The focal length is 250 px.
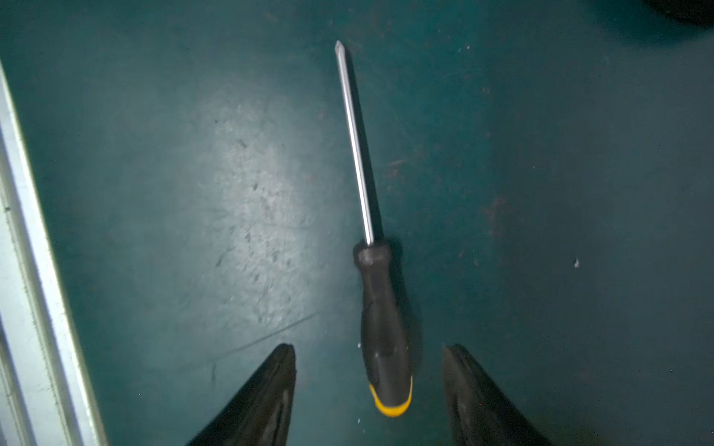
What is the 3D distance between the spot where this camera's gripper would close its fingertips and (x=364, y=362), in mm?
59

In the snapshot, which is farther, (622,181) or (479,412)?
(622,181)

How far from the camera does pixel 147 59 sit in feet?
0.469

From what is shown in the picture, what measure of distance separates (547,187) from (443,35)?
106 millimetres

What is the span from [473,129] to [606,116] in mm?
81

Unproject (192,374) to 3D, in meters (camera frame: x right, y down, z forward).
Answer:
(-0.106, 0.092, 0.159)

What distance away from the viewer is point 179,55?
0.143m

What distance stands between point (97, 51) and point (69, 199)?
8.2 centimetres

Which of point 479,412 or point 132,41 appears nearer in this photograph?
point 479,412

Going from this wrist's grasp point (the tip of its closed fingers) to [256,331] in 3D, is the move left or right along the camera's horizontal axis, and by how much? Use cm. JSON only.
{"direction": "left", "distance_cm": 6.9}

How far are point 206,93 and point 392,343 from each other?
0.562ft

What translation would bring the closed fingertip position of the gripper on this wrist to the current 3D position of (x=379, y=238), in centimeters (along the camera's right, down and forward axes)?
(0.8, -4.1, 6.0)

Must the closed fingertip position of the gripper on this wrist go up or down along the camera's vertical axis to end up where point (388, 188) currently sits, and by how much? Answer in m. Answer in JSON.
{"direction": "up", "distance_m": 0.069}

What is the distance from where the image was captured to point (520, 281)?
0.520ft

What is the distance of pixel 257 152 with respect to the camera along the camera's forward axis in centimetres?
14.8

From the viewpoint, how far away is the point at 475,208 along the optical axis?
0.154m

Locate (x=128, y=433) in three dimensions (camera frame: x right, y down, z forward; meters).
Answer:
(-0.149, 0.129, 0.162)

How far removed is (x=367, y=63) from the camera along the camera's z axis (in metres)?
0.145

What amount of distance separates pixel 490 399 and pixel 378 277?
8.2cm

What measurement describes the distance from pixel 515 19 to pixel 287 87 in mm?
138

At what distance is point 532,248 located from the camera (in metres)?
0.157

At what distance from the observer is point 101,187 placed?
0.149m

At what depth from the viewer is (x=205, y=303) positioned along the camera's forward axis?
156 millimetres

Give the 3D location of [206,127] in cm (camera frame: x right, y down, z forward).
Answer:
(-8.9, -5.1, 14.7)
